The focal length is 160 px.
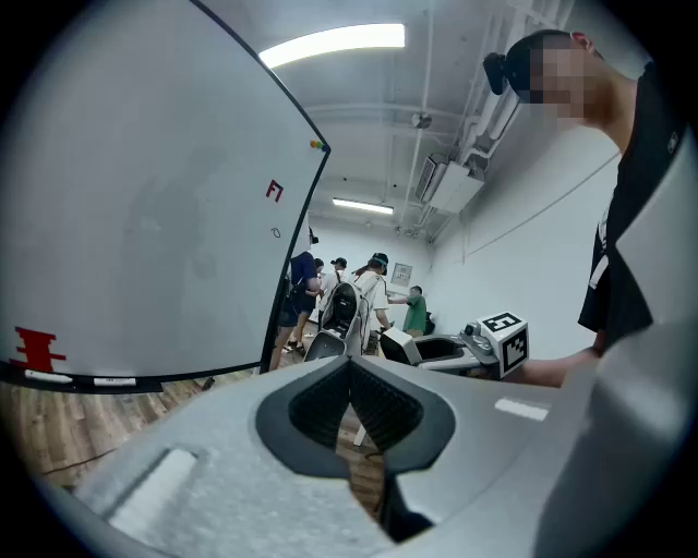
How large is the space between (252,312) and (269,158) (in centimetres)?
50.0

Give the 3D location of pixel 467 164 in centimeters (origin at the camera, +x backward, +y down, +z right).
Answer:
(-172.4, -157.6, 162.2)

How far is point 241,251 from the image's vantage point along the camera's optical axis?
0.423 meters

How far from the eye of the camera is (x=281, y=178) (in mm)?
483

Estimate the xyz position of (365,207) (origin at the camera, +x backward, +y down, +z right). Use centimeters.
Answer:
(-349.0, -155.8, 34.9)

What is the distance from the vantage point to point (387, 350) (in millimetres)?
229

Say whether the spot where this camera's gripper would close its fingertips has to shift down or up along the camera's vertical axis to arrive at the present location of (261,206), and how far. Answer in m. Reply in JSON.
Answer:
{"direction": "up", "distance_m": 0.271}

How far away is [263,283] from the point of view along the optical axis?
0.515 metres

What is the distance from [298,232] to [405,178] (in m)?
3.288

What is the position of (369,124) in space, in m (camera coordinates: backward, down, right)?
(-1.997, -2.370, 0.294)

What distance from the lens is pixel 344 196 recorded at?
4181 millimetres

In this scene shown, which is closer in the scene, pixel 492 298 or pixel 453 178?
pixel 492 298

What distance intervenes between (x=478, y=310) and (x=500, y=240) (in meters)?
1.000

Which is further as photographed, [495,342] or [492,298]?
[492,298]

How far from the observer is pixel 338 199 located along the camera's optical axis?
11.841ft

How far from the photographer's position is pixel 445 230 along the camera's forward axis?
3858 mm

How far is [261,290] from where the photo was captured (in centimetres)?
51.1

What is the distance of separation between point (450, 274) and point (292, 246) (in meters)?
3.424

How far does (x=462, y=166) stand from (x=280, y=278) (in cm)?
255.7

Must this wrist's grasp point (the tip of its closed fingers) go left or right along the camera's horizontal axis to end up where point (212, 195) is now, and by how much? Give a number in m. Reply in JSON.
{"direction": "left", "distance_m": 0.353}

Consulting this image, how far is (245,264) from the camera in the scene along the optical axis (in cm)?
44.5

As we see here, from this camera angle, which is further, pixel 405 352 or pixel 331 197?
pixel 331 197

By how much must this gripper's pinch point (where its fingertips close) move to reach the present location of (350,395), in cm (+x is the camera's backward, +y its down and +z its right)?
(1.2, 2.6, -0.8)

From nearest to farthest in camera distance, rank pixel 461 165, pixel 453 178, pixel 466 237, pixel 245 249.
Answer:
1. pixel 245 249
2. pixel 461 165
3. pixel 453 178
4. pixel 466 237

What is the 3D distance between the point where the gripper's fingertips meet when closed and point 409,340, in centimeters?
12.9

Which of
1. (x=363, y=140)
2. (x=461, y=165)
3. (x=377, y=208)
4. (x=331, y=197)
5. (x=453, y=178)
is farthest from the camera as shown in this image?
(x=331, y=197)

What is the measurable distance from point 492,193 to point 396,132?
5.710 feet
